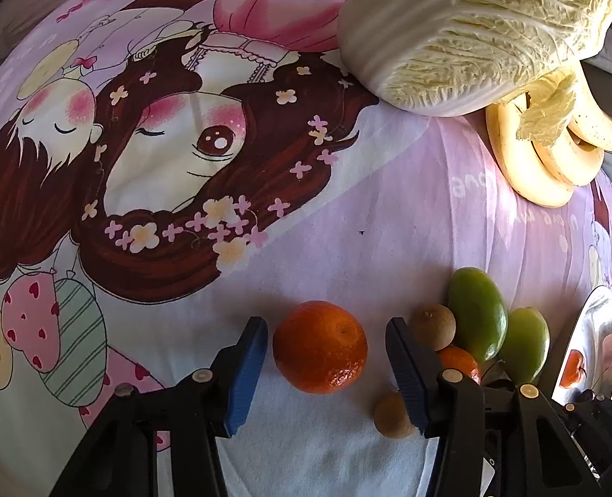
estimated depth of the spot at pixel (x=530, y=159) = 14.7 cm
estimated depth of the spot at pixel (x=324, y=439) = 11.7 cm
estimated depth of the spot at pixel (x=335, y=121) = 15.0 cm
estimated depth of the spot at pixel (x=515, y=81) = 8.5 cm
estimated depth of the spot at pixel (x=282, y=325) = 10.8 cm
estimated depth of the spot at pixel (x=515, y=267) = 15.8 cm
